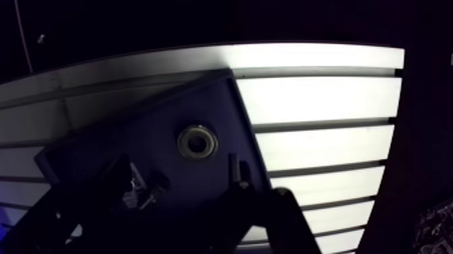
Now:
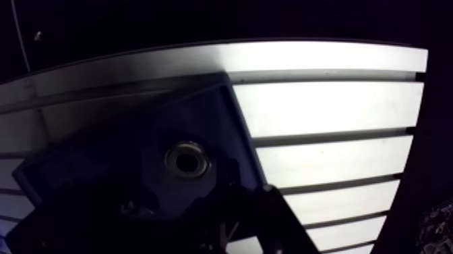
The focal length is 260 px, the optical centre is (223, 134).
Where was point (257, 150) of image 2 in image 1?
[257, 136]
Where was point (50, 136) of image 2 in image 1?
[71, 124]
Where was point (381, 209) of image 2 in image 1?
[369, 193]
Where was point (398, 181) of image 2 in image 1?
[383, 167]
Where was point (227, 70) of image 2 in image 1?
[231, 67]
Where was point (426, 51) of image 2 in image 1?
[403, 50]
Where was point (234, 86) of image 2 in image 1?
[237, 81]
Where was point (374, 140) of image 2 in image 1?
[359, 129]
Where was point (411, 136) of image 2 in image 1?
[392, 126]
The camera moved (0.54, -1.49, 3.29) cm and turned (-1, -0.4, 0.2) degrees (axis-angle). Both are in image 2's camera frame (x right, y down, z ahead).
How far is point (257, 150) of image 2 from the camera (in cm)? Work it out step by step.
Same point in image 1: (257, 136)
Lens distortion: small
With the camera's turn undone = (257, 136) rotated by (1, 0.4, -0.2) degrees = (259, 131)
Parallax in y = 131 − 150 = -19 px
Pixels from centre = 131 − 134 = -3 px
Depth = (focal length × move down − pixels from centre × move ahead) / parallax = (260 × (-1.49) − (-3) × 3.29) / (-19) = (-387.4 − (-9.87)) / (-19) = -377.53 / (-19) = 19.9 cm
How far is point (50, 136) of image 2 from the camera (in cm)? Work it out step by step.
Same point in image 1: (71, 124)
Lens distortion: too large to triangulate
Depth by eye ≈ 19.1 cm
